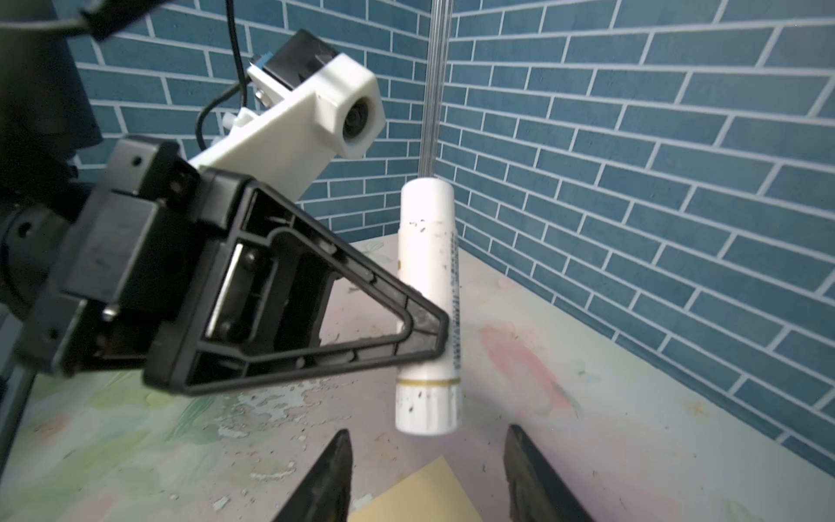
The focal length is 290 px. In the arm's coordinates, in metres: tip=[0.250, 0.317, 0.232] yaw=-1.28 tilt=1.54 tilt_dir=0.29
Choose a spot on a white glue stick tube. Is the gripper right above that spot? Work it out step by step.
White glue stick tube: pixel (427, 410)
Going straight down, the gripper lands at: (420, 447)
Error right in the image ≈ 0.002 m
Error up in the image ≈ 0.009 m
Image right, in the arm's axes = (cos(yaw), sin(yaw)) = (cos(-1.28), sin(-1.28)) = (0.287, -0.958)
Image up, in the arm's axes = (-sin(yaw), cos(yaw)) = (0.958, 0.287)
Move = error right * image right + error up * image up = 0.002 * (0.287, -0.958) + 0.009 * (0.958, 0.287) = (0.009, 0.001) m
Goal = tip + move = (0.250, 0.317) + (0.009, 0.001) = (0.259, 0.318) m
Length of the move = sqrt(0.009^2 + 0.001^2) = 0.009 m
Lined up (within 0.02 m)? 0.009 < 0.02, so yes
